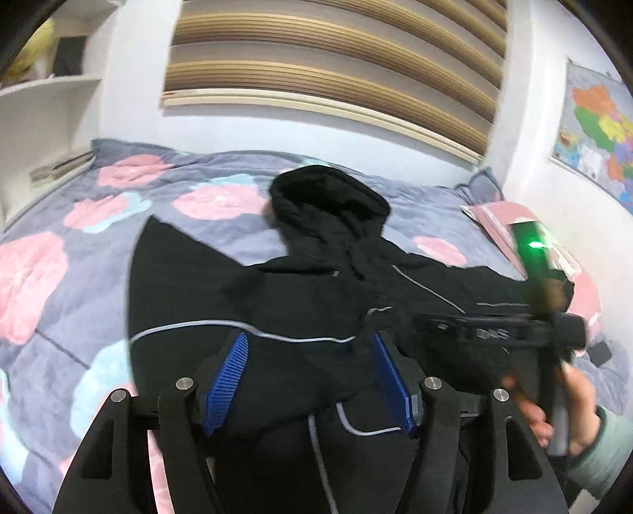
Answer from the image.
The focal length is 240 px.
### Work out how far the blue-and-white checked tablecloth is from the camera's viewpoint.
I can't tell, because I don't see any blue-and-white checked tablecloth.

### Where in the image do you see the hood, and how far from the camera (in inches)?
(328, 198), 21.7 inches

### I'd like to know the distance between the surface at (457, 219) and the surface at (320, 244).
From the surface at (457, 219) to the surface at (320, 244) it is 27.6 inches.

### From this vantage point, how far off is the surface at (433, 299)?
From the lens, the surface at (433, 299) is about 15.7 inches away.

